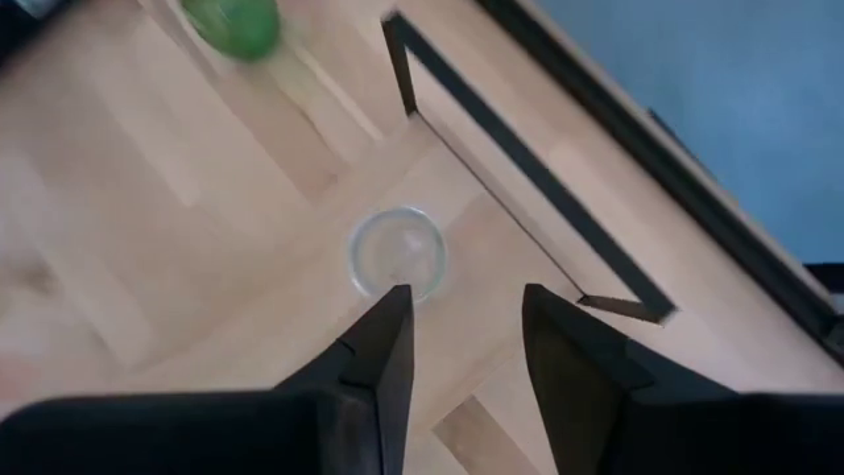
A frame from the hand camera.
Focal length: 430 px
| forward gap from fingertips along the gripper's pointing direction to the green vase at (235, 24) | 11.9 inches |
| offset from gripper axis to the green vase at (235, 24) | 6.6 inches to the left / 3.8 inches up |
